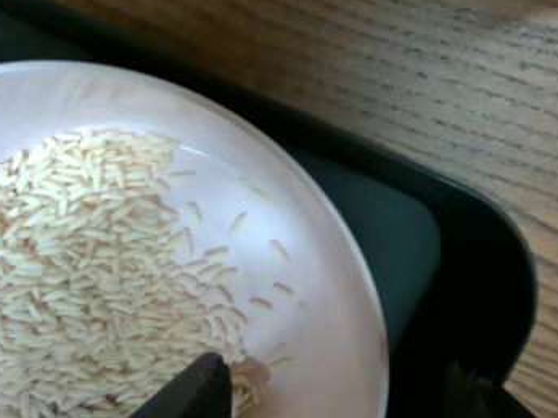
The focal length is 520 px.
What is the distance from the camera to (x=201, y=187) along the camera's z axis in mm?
130

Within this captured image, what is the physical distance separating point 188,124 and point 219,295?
0.043 metres

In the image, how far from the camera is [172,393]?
0.078 metres

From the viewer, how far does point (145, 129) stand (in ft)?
0.420

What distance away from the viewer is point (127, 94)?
0.392 ft

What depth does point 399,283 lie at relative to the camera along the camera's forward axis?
0.477ft

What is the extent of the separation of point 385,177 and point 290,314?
4.4 centimetres

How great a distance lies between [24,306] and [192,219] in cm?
4.5

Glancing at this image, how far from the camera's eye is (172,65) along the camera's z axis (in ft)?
0.443

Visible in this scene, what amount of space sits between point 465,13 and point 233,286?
0.093 m

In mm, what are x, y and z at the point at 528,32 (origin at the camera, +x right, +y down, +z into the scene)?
(67, -47, 132)

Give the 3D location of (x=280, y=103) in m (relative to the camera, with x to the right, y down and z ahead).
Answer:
(0.001, -0.028, 0.138)

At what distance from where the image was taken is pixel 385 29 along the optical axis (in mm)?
135

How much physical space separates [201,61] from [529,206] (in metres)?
0.099

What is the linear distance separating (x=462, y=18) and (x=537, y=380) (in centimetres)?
10.8

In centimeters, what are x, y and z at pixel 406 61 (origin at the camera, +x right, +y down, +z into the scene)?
(3.4, -3.9, 13.6)

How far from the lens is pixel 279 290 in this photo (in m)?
0.131

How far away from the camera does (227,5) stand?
138 mm
